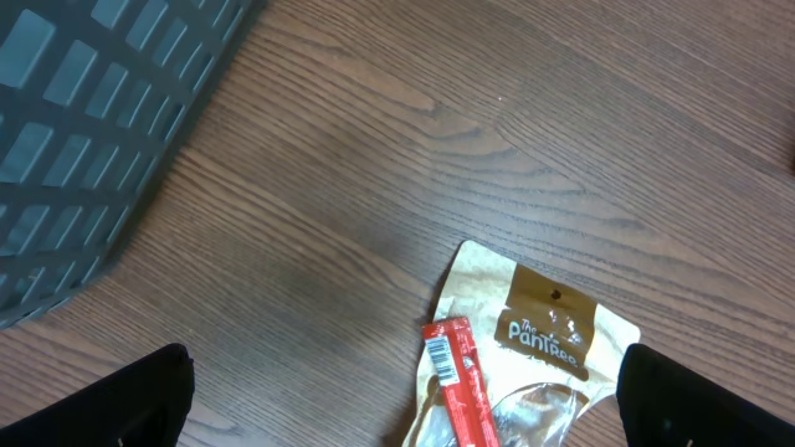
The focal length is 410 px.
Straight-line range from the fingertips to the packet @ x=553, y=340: 8.8 inches.
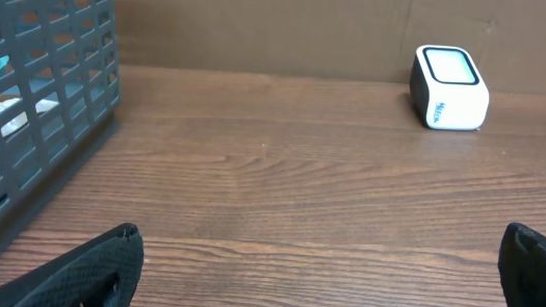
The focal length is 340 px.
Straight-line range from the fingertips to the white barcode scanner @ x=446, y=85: 16.8 inches.
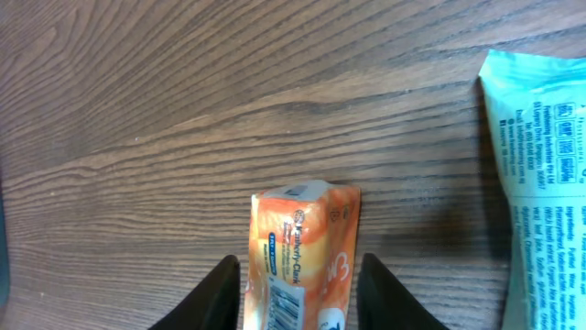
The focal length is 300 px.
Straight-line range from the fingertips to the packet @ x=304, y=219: 0.8 inches.
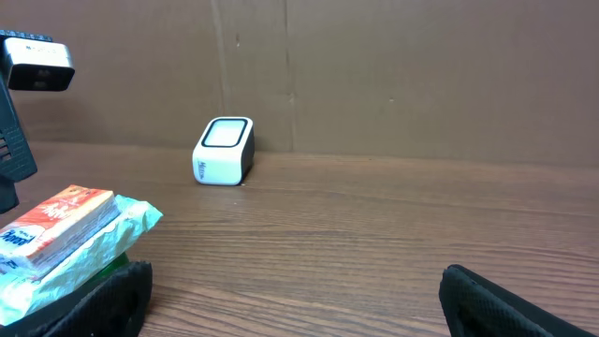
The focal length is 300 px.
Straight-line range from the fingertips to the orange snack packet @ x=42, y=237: 8.4 inches.
